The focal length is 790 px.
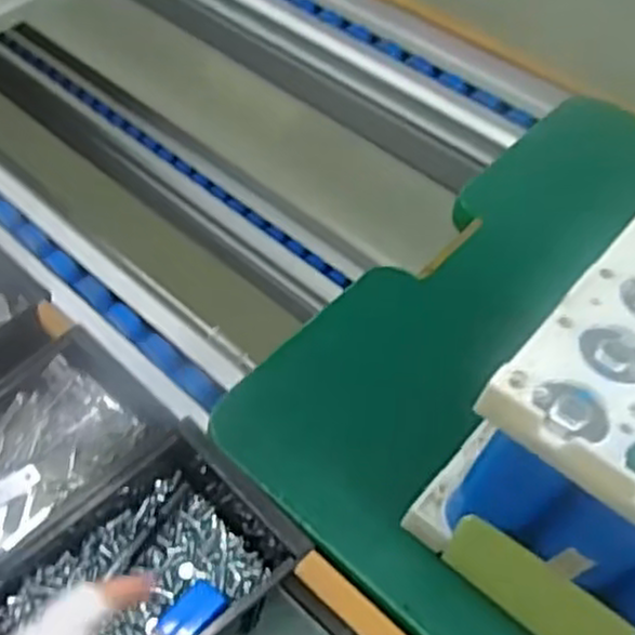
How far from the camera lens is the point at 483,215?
0.651 meters

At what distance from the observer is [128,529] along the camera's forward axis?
0.461 metres

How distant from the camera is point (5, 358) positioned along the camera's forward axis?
0.493 metres

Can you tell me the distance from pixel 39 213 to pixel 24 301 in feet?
0.505

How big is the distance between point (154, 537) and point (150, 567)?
0.017m

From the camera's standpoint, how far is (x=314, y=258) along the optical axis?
44.06 inches

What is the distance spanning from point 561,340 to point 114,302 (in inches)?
12.83

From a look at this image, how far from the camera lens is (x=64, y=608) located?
0.309 meters

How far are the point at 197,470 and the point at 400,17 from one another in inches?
22.92

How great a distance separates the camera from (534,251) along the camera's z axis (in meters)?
0.630

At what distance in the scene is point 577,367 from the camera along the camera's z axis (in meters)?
0.395

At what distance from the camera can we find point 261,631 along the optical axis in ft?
1.565

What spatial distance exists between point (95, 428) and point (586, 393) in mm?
274

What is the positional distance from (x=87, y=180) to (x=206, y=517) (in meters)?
0.956

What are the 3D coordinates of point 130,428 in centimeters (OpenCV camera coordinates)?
(-11.8, 6.9, 48.1)

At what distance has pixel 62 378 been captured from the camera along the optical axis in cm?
49.6

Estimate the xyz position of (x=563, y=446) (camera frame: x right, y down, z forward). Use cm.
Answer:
(9.8, 5.3, 36.2)

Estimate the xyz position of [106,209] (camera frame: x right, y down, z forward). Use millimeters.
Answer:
(-364, -186, 1305)
